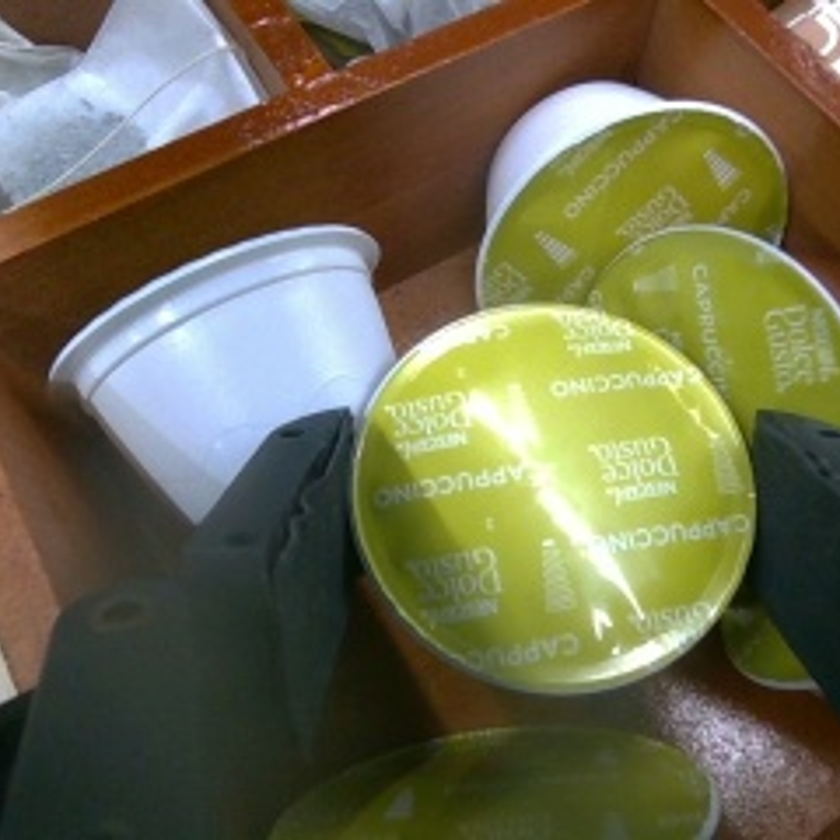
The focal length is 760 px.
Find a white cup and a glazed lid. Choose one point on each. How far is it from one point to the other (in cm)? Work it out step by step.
White cup: at (246, 344), depth ≈ 9.9 cm
Glazed lid: at (554, 484), depth ≈ 8.5 cm
Difference across the image ≈ 4.2 cm
Depth difference = 9.9 - 8.5 = 1.4 cm
Distance = sqrt(difference across the image^2 + depth difference^2) = sqrt(4.2^2 + 1.4^2) = 4.4 cm
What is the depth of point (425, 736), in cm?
12.1
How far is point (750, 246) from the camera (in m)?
0.101
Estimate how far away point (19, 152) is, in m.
0.124
